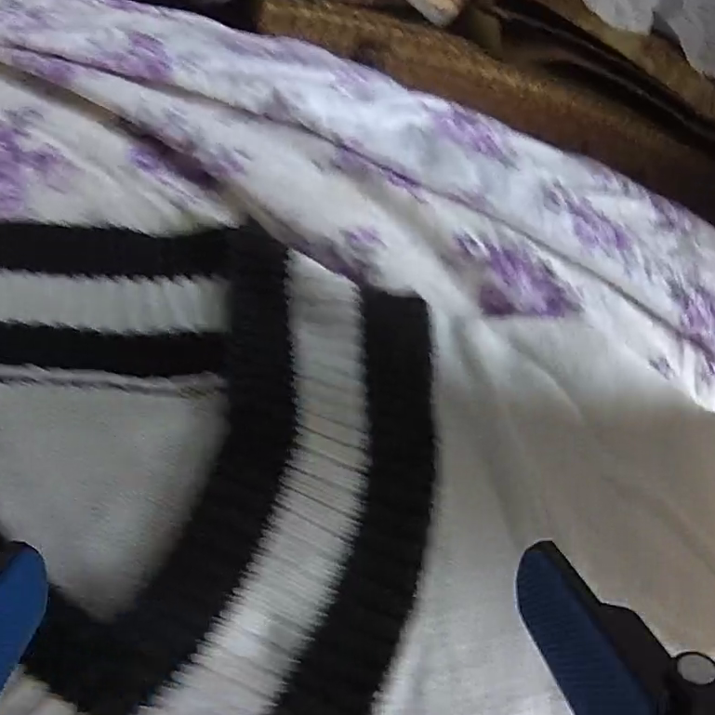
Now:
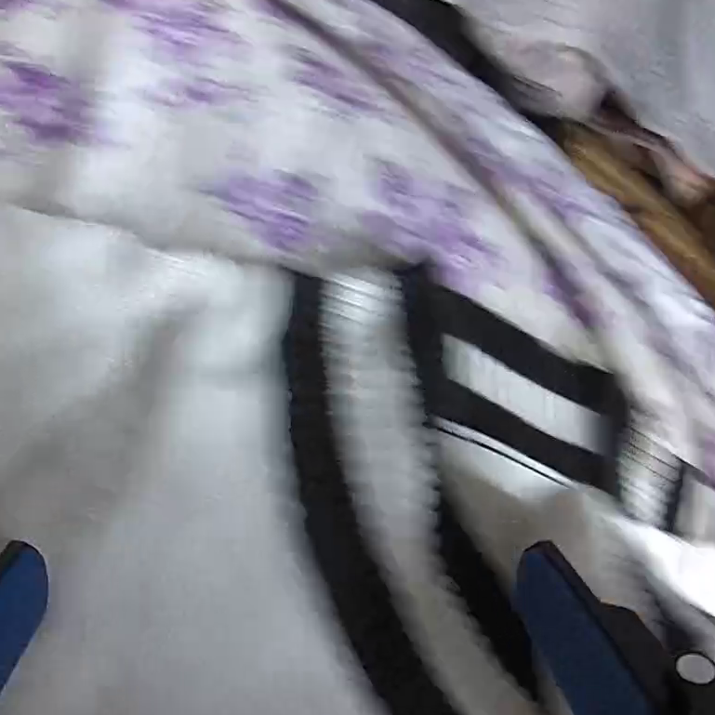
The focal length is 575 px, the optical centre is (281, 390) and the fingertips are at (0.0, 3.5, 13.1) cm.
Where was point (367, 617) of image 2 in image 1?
out of view
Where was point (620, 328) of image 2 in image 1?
[255, 168]
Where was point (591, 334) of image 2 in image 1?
[213, 191]
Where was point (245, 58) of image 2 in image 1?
out of view
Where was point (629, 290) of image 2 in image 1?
[279, 120]
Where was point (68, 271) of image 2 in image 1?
out of view
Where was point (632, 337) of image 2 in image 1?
[282, 172]
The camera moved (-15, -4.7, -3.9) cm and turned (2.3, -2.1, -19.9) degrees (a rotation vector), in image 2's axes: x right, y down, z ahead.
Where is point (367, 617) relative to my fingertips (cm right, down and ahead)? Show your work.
Same point in image 1: out of view, so can't triangulate
Depth by eye ~ 14.3 cm
Right of the camera ~ 2.3 cm
Down from the camera ~ 6.0 cm
Offset = (right, down, depth) - fingertips = (2.3, 6.0, 14.3) - (0.0, 3.5, 13.1) = (2.3, 2.5, 1.2) cm
Between the fingers? no
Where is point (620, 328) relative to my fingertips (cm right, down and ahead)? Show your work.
Same point in image 1: (255, 168)
Lens distortion: too large to triangulate
Depth by eye ~ 26.0 cm
Right of the camera ~ 17.7 cm
Down from the camera ~ -3.2 cm
Offset = (right, down, depth) - fingertips = (17.7, -3.2, 26.0) - (0.0, 3.5, 13.1) = (17.7, -6.7, 12.9) cm
Between the fingers? no
